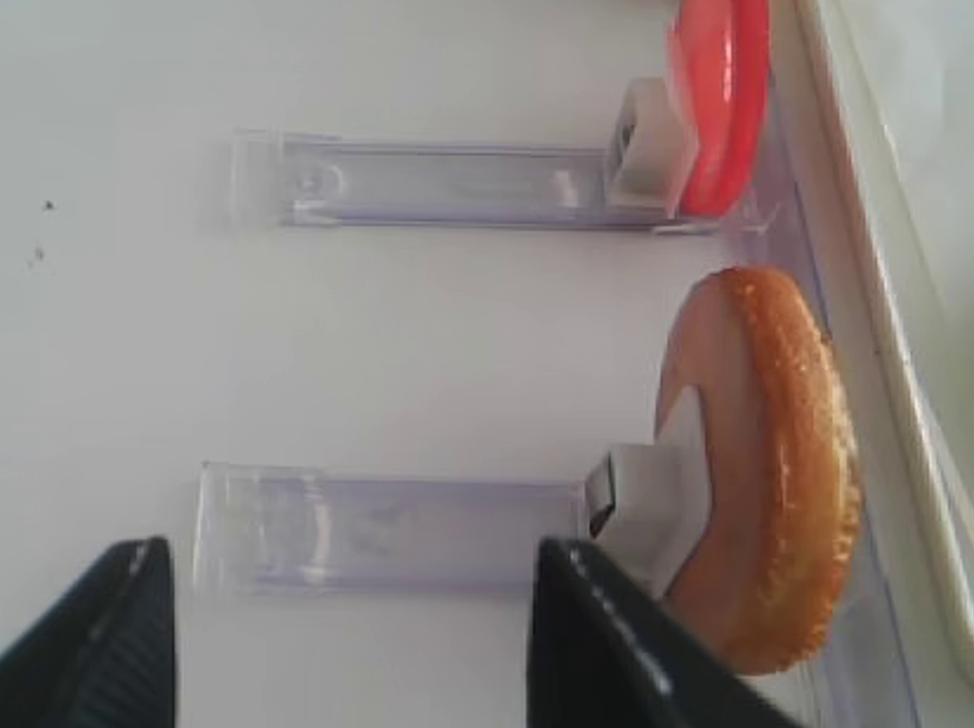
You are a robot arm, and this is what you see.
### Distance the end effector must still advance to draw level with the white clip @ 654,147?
24.8 centimeters.

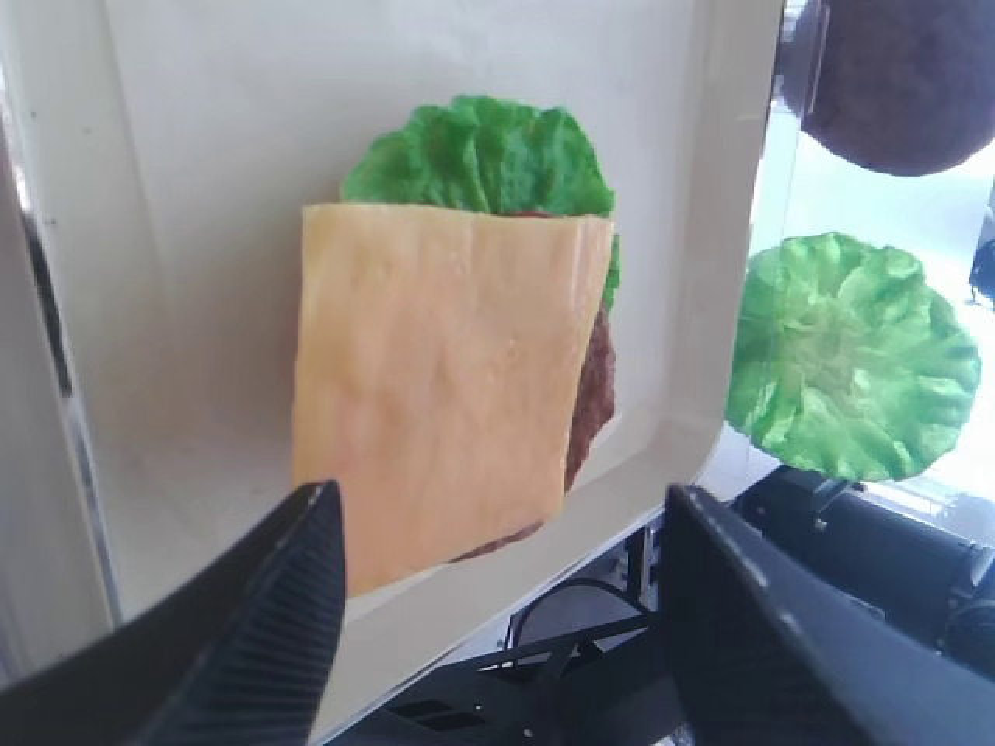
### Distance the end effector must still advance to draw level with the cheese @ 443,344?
5.0 centimeters.

